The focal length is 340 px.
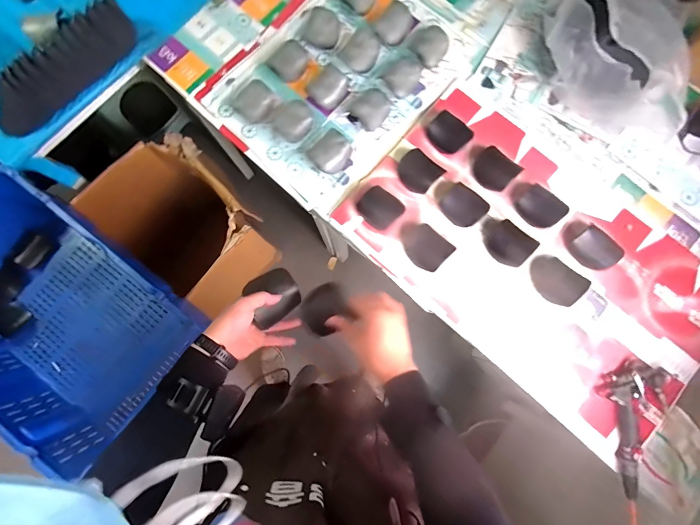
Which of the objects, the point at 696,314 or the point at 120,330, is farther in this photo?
the point at 120,330

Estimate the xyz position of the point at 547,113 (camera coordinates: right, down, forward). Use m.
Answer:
(0.480, -0.362, 0.832)

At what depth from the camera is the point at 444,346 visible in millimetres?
1704

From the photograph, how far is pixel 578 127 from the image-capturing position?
829mm

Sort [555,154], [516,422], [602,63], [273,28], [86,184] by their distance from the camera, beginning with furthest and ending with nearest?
[516,422]
[86,184]
[273,28]
[555,154]
[602,63]

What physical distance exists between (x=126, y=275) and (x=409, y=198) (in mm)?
795

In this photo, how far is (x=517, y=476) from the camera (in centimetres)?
152.3

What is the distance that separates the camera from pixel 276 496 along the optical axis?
12.89 inches

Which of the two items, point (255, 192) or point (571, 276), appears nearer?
point (571, 276)

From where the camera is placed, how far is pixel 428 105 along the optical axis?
829 mm

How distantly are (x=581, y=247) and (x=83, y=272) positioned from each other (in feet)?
4.132

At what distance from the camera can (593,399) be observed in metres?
0.705

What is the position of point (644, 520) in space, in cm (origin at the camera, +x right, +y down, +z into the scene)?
(65.3, 57.4, 76.1)

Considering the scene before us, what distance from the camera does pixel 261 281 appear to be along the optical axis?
57.7cm

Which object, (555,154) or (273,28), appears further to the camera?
(273,28)

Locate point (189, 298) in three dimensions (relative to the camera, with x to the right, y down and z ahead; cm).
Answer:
(-43.5, 9.8, 92.8)

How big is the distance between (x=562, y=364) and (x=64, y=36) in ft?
4.333

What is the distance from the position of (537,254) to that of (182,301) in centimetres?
88.5

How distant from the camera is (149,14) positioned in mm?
893

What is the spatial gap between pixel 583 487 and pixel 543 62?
152.3 cm

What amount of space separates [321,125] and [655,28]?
0.716m

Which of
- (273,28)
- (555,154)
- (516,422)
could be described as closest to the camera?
(555,154)

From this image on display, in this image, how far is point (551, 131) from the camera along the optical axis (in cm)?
82.3
